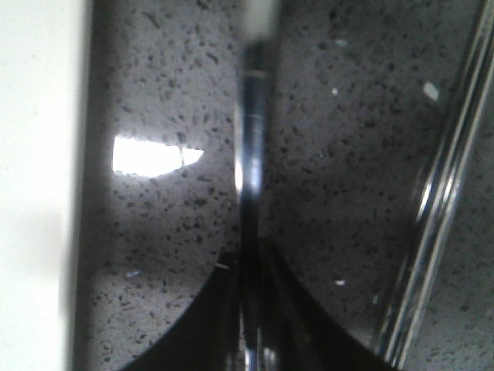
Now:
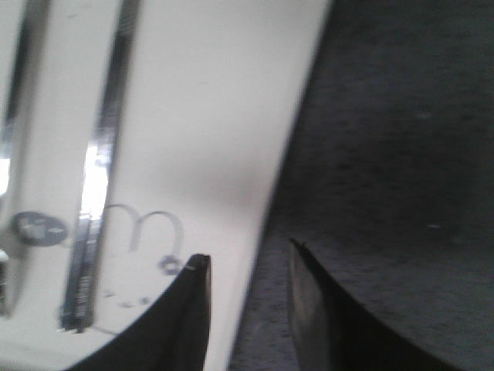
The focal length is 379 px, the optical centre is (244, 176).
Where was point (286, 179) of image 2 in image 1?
[107, 223]
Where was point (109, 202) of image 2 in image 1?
out of view
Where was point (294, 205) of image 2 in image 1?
[124, 260]
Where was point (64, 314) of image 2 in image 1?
out of view
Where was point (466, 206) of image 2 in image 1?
[376, 253]
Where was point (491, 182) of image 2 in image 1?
[411, 217]
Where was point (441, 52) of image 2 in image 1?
[329, 19]
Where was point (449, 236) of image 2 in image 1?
[354, 294]
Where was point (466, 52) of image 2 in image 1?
[370, 18]
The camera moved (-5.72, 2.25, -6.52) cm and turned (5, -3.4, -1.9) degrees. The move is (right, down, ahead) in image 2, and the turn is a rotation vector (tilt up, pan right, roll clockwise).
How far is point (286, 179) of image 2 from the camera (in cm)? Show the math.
Match in image 1: (107, 223)
Lens distortion: small
With the camera's turn undone = (107, 223) rotated by (-5, 3.4, 1.9) degrees = (128, 252)
Shift in x = 128 − 286 = -158 px
Pixels from centre = 128 − 244 = -116 px
Depth = (focal length × move right − pixels from centre × move ahead) / shift = (379 × (-5.72) − (-116) × (-6.52)) / (-158) = (-2167.88 − 756.32) / (-158) = -2924.2 / (-158) = 18.5 cm
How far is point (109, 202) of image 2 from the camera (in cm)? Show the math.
Match in image 1: out of view, so can't triangulate
Depth ≈ 19.3 cm
